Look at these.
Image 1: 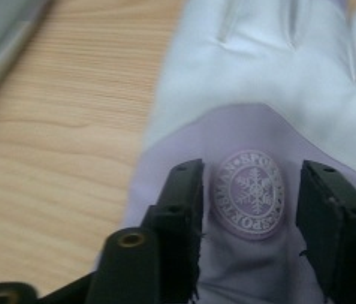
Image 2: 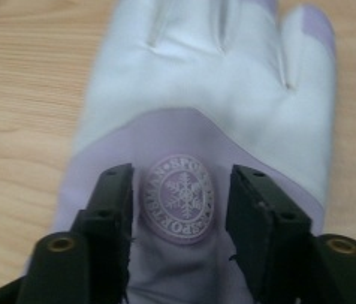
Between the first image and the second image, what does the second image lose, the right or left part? left
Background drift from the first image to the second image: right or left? left
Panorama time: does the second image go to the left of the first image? no
